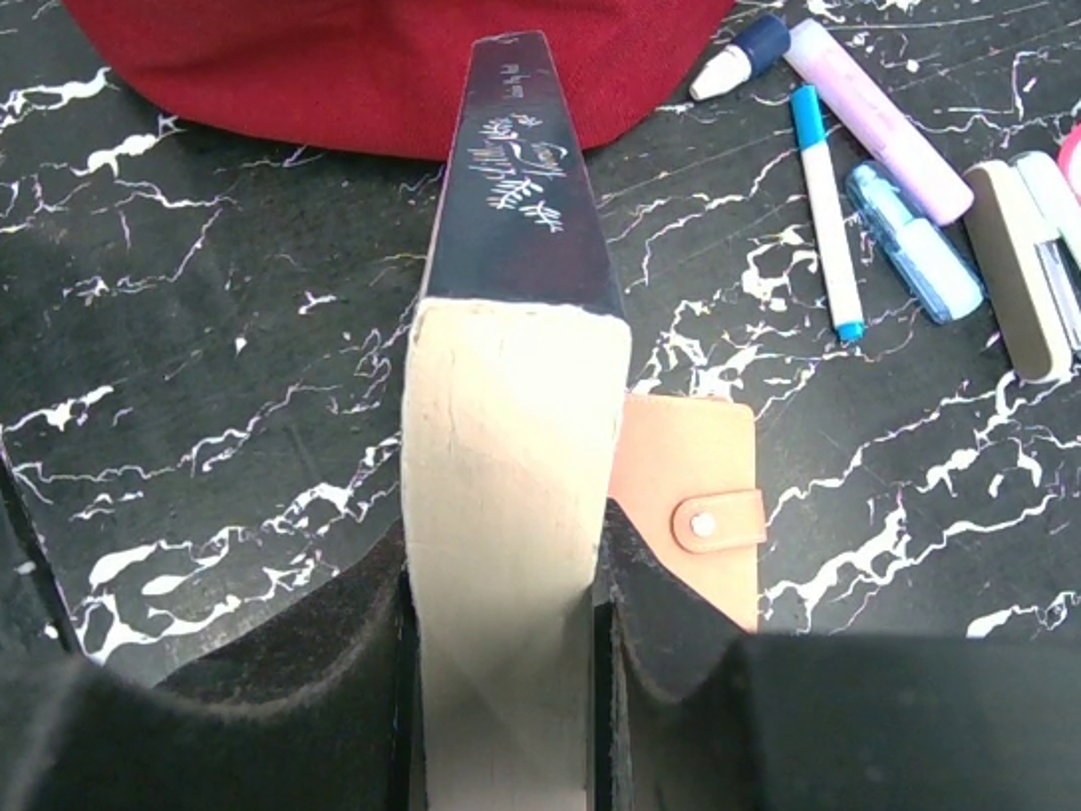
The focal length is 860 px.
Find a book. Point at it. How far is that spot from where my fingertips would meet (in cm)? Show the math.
Where the fingertips would meet: at (516, 514), depth ≈ 14.9 cm
Book: at (521, 334), depth ≈ 8.5 cm
Forward = object depth - fingertip depth = 8.5 - 14.9 = -6.4 cm
Right of the fingertips ≈ 0.4 cm
Down from the fingertips ≈ -2.5 cm
Total distance = √(forward² + right² + down²) = √((-6.4)² + 0.4² + (-2.5)²) = 6.9 cm
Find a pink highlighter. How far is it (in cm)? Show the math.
Position in the image: (821, 60)
Edges: (792, 29), (961, 214)
Size in the image = √((961 - 792)² + (214 - 29)²) = 251 px
Physical size ≈ 11.8 cm
Depth = focal length × physical size / size in the image = 860 × 11.8 / 251 = 40.4 cm
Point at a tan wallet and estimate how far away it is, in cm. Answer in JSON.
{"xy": [686, 478], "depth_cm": 35.0}
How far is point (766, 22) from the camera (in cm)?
39.6
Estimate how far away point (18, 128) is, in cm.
35.5
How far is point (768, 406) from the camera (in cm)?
38.2
